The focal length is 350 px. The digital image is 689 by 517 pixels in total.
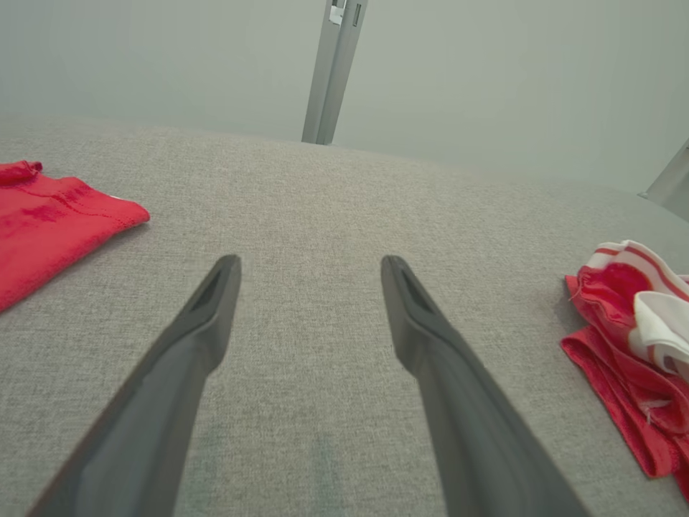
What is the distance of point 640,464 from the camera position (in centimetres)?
19.5

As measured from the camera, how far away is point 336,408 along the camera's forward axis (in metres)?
0.167

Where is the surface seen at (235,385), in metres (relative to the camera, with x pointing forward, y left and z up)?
(0.160, 0.051, -0.060)

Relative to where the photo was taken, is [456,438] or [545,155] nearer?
[456,438]

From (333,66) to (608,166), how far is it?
797 millimetres

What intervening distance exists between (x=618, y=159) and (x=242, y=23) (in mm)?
997

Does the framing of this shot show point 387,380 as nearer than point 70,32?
Yes

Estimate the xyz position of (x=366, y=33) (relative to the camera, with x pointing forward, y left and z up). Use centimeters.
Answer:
(64.1, -4.2, 42.2)

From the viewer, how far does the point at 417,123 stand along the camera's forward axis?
0.784 metres

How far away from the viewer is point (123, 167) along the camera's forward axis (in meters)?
0.264

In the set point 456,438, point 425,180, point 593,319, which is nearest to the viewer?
point 456,438

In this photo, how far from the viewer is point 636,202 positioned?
544 mm

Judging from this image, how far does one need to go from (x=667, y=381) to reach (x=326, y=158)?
31.5 centimetres

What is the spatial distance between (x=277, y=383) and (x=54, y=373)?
100 mm

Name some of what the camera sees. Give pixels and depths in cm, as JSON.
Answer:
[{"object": "pale wall", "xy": [56, 57], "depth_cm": 51.2}]

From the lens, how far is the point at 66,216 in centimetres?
19.2

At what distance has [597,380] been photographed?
0.733 feet

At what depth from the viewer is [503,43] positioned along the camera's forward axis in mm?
713
